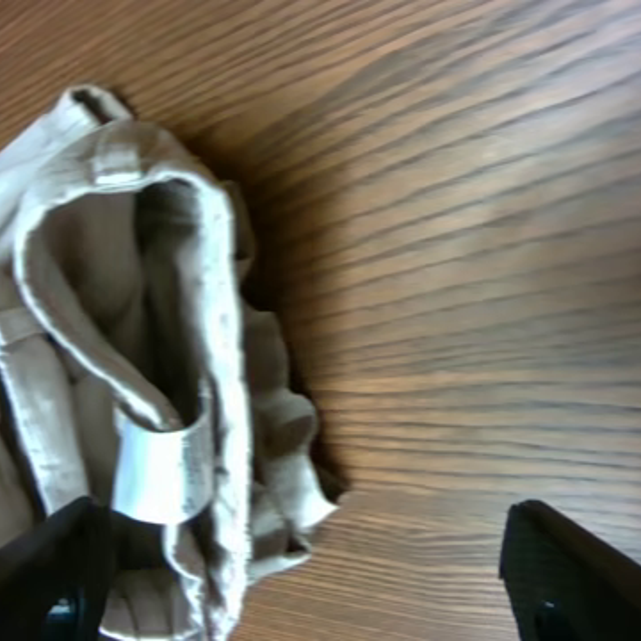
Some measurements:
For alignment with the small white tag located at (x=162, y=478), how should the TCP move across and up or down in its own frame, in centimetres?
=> 5.2 centimetres to the left, 6.7 centimetres down
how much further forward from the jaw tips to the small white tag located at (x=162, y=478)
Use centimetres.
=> around 9.3 centimetres
